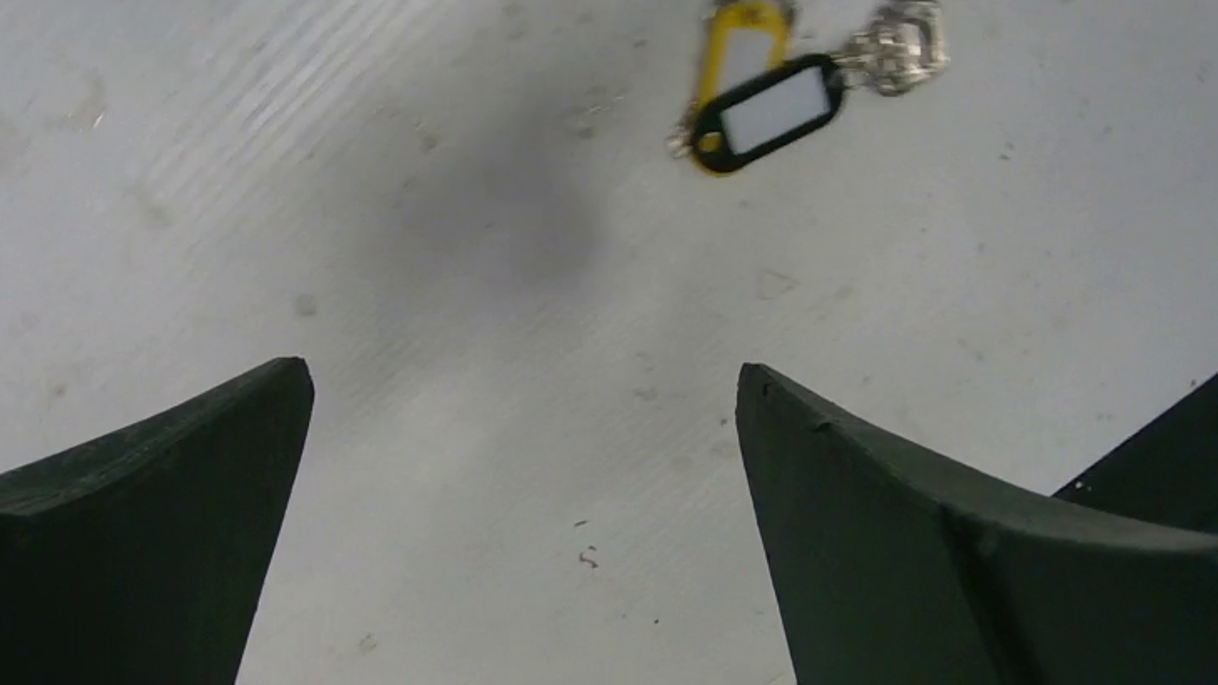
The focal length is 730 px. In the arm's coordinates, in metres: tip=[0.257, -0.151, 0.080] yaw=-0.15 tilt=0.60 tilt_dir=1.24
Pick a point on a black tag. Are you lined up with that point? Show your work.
Black tag: at (787, 101)
Spot straight below the gripper: (501, 280)
Offset right in the picture ≈ 0.082 m
Offset up in the picture ≈ 0.053 m
Picture right, in the arm's axes = (cos(yaw), sin(yaw)) = (cos(-0.15), sin(-0.15)) = (0.989, -0.149)
Picture up, in the arm's axes = (-sin(yaw), cos(yaw)) = (0.149, 0.989)
Move = offset right × picture right + offset up × picture up = 0.082 × (0.989, -0.149) + 0.053 × (0.149, 0.989) = (0.089, 0.040) m
Target = tip + move = (0.257, -0.151) + (0.089, 0.040) = (0.346, -0.111) m
Length of the move = √(0.089² + 0.040²) = 0.098 m
Lined up (within 0.02 m)? 0.098 ≥ 0.02, so no
